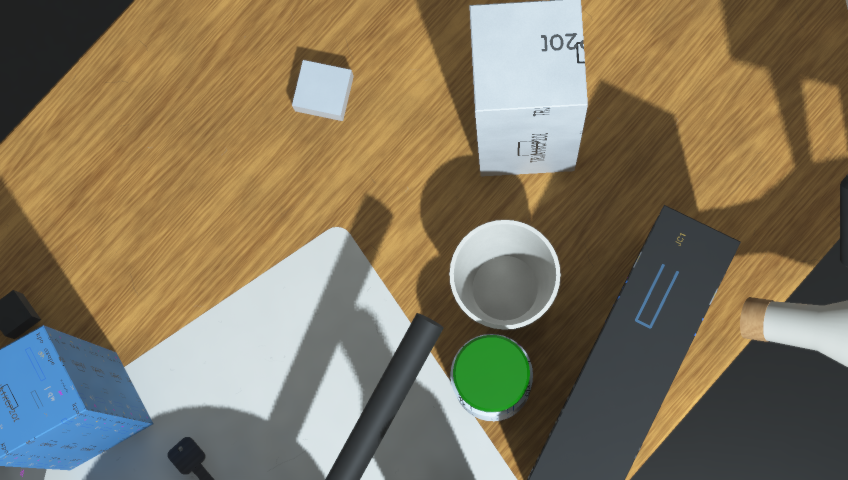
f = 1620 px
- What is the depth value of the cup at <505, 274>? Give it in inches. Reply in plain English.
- Close to 50.2 in.
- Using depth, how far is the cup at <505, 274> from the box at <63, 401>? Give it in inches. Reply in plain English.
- Looks like 14.7 in.
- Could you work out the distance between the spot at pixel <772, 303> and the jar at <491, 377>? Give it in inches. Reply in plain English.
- Somewhere around 8.1 in.
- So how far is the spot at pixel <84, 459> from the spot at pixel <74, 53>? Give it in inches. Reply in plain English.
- It's about 43.1 in.
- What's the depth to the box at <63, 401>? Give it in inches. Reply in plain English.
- Around 42.2 in.
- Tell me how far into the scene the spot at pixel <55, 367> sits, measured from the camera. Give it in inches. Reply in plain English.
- That's 42.4 in.
